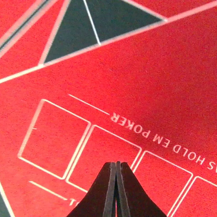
sensor-to-point column 40, row 46 distance	0.11 m
camera-to-round mat near column 172, row 86 distance	0.11 m
point column 70, row 19 z-depth	0.11 m
distance the round mat near column 172, row 86 to point column 67, row 15	0.08 m
point-to-point distance point column 182, row 73–point column 213, row 155	0.06 m
point column 213, row 155 camera distance	0.11 m
